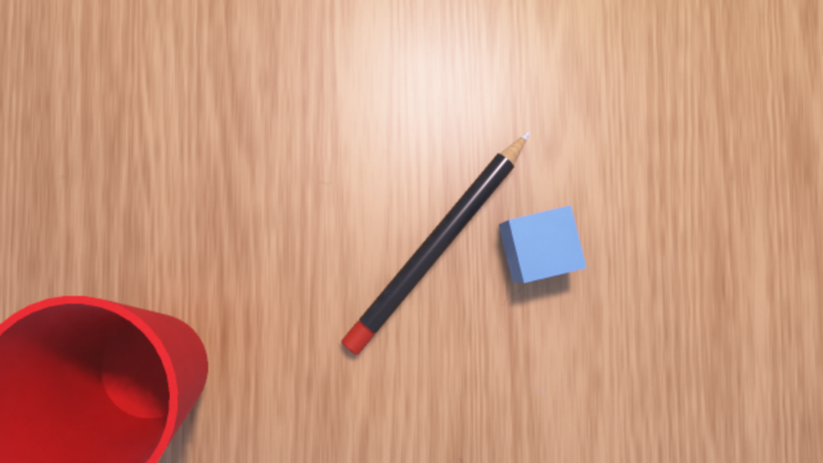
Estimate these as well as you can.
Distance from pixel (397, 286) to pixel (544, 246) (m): 0.074
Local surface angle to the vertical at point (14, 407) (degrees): 7
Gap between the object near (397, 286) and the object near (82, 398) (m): 0.066
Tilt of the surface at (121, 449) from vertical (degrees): 7
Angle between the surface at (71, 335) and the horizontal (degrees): 83
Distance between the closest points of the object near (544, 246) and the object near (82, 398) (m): 0.153
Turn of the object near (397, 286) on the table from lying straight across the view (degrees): 50
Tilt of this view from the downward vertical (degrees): 4
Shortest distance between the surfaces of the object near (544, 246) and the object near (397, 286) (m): 0.013
